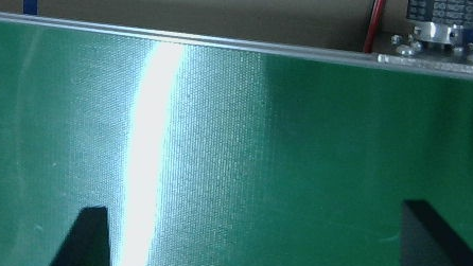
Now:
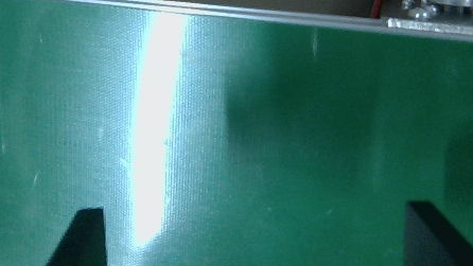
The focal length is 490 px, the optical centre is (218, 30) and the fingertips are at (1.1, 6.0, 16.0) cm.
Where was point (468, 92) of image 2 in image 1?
[446, 120]
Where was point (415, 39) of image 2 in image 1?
[401, 73]
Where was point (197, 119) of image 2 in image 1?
[194, 135]
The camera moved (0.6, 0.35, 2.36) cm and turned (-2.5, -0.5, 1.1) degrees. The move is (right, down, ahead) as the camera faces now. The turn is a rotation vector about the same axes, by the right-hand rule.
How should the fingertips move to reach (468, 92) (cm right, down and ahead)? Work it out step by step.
Match in image 1: (446, 120)
Lens distortion: small
Without the rotation = (446, 120) rotated by (2.5, 0.5, -1.1) degrees = (451, 94)
Disparity in x = 451 - 468 = -17 px
Pixels from centre = 451 - 218 = 233 px
Depth = (focal length * move right - pixels from centre * move ahead) / disparity = (490 * 0.6 - 233 * 2.36) / (-17) = (294 - 549.88) / (-17) = -255.88 / (-17) = 15.1 cm
Right of the camera = (x - centre x) * depth / focal length = (468 - 218) * 15.1 / 490 = 7.7 cm
Down from the camera = (y - centre y) * depth / focal length = (92 - 30) * 15.1 / 490 = 1.9 cm
From the fingertips = (right, down, depth) - fingertips = (7.7, 1.9, 15.1) - (1.1, 6.0, 16.0) = (6.6, -4.1, -0.9) cm
Between the fingers? no
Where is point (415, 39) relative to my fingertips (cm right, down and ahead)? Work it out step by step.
Match in image 1: (401, 73)
Lens distortion: small
Without the rotation = (401, 73) rotated by (2.5, 0.5, -1.1) degrees = (406, 48)
Disparity in x = 406 - 415 = -9 px, too small to triangulate
Depth: about 15.3 cm
Right of the camera = (x - centre x) * depth / focal length = (415 - 218) * 15.3 / 490 = 6.2 cm
Down from the camera = (y - centre y) * depth / focal length = (39 - 30) * 15.3 / 490 = 0.3 cm
From the fingertips = (right, down, depth) - fingertips = (6.2, 0.3, 15.3) - (1.1, 6.0, 16.0) = (5.1, -5.7, -0.7) cm
Between the fingers? no
